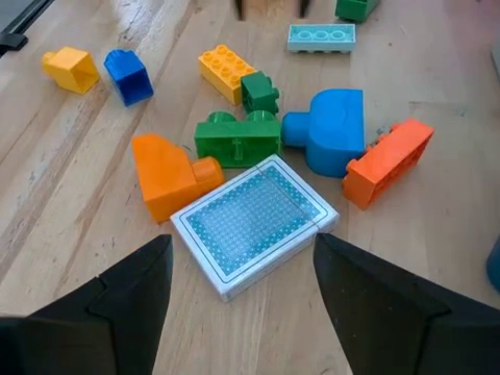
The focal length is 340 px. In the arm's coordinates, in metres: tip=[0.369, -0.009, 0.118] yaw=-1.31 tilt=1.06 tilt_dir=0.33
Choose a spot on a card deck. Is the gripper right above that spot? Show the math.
Card deck: at (255, 223)
Where the gripper would land: (252, 343)
Offset right in the image ~ 0.008 m
Offset up in the image ~ 0.068 m
Image right, in the arm's axes = (cos(yaw), sin(yaw)) = (cos(-1.31), sin(-1.31)) = (0.258, -0.966)
Image up, in the arm's axes = (-sin(yaw), cos(yaw)) = (0.966, 0.258)
Move = offset right * image right + offset up * image up = 0.008 * (0.258, -0.966) + 0.068 * (0.966, 0.258) = (0.068, 0.010) m
Goal = tip + move = (0.369, -0.009) + (0.068, 0.010) = (0.437, 0.001) m
Distance to move = sqrt(0.068**2 + 0.010**2) = 0.069 m
Lined up (within 0.02 m)? 0.069 >= 0.02, so no
